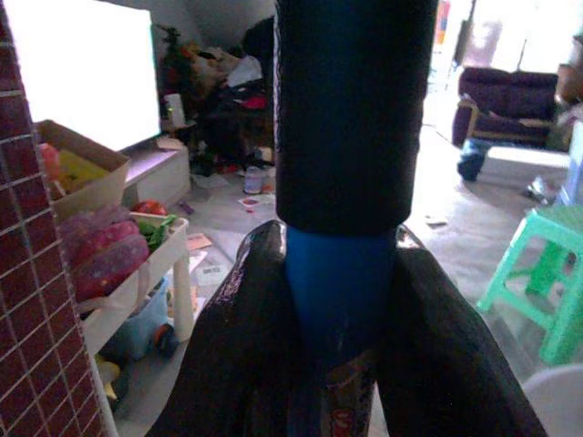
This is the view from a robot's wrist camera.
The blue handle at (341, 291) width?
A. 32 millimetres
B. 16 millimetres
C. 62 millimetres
B
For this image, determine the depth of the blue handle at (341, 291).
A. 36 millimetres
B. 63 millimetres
B
